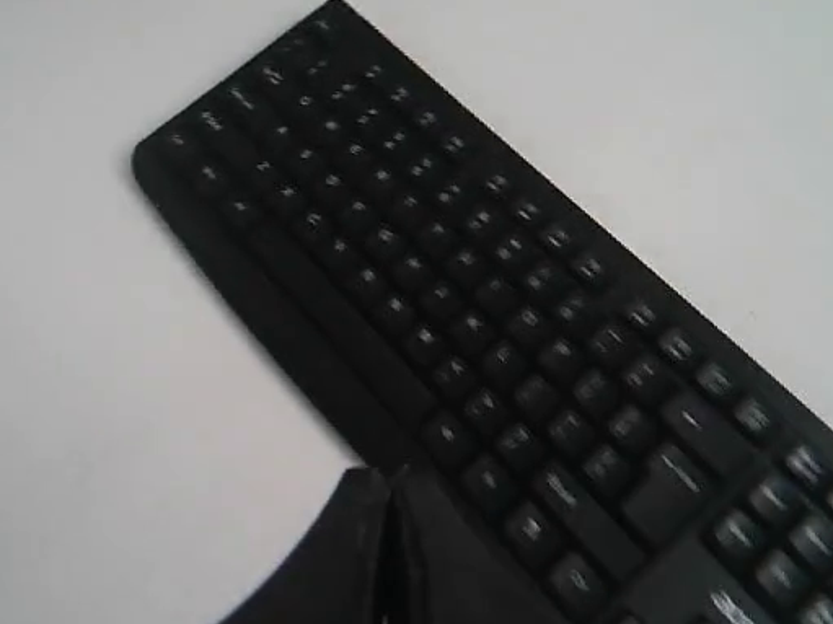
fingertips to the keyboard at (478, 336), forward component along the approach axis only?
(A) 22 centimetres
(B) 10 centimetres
(A) 22 centimetres
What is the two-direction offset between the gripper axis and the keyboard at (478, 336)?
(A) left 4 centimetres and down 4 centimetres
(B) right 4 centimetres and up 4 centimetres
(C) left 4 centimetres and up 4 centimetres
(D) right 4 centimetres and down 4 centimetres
(D) right 4 centimetres and down 4 centimetres
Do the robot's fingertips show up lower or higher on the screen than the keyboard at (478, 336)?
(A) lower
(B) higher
(A) lower
